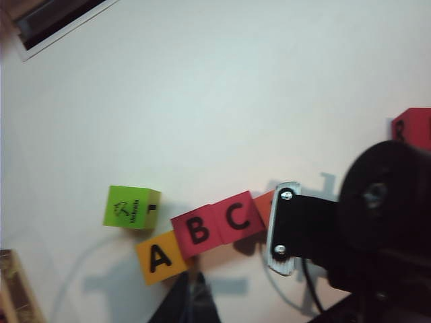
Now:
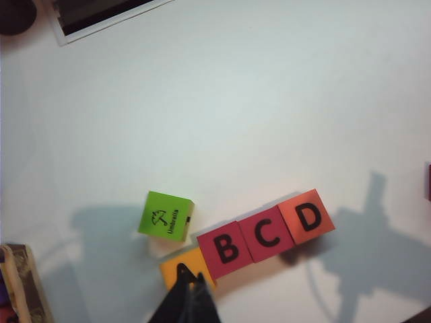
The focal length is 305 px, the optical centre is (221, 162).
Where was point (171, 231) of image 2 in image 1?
[133, 220]
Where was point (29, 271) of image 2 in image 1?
[15, 272]
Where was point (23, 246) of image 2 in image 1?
[9, 251]
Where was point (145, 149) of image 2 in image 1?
[109, 146]
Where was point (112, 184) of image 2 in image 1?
[83, 183]
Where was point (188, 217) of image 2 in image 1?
[152, 205]
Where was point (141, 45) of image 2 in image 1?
[96, 47]
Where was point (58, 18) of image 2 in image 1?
[19, 35]
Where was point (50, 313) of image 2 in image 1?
[40, 309]
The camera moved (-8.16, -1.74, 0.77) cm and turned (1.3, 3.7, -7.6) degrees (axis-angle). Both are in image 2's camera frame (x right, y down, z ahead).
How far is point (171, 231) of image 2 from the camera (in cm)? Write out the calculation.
Match in image 1: (133, 220)
Lens distortion: small
Corrected for the turn = (133, 220) rotated by (-1.3, -3.7, 7.6) degrees = (103, 215)
Shift in x = 103 - 171 = -68 px
Pixels from centre = 103 - 221 = -118 px
Depth = (focal length · move right - pixels from centre · move ahead) / shift = (305 · (-8.16) - (-118) · 0.77) / (-68) = (-2488.8 - (-90.86)) / (-68) = -2397.94 / (-68) = 35.3 cm
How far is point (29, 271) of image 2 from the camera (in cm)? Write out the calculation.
Match in image 1: (15, 272)
Lens distortion: small
Corrected for the turn = (15, 272) rotated by (-1.3, -3.7, 7.6) degrees = (-31, 254)
Shift in x = -31 - 29 = -60 px
Pixels from centre = -31 - 221 = -252 px
Depth = (focal length · move right - pixels from centre · move ahead) / shift = (305 · (-8.16) - (-252) · 0.77) / (-60) = (-2488.8 - (-194.04)) / (-60) = -2294.76 / (-60) = 38.2 cm
